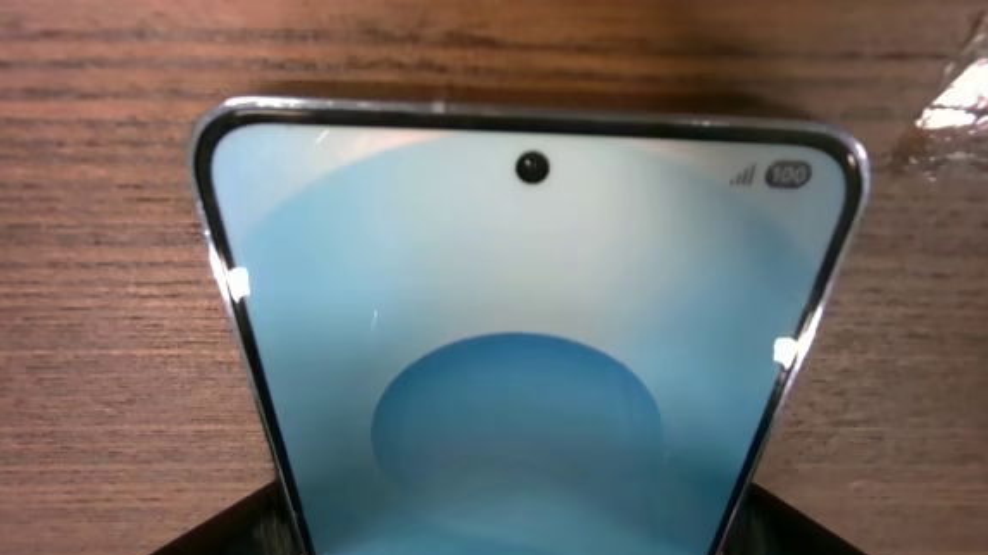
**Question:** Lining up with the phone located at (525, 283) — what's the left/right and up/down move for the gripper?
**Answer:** Go 0.001 m right and 0.047 m up.

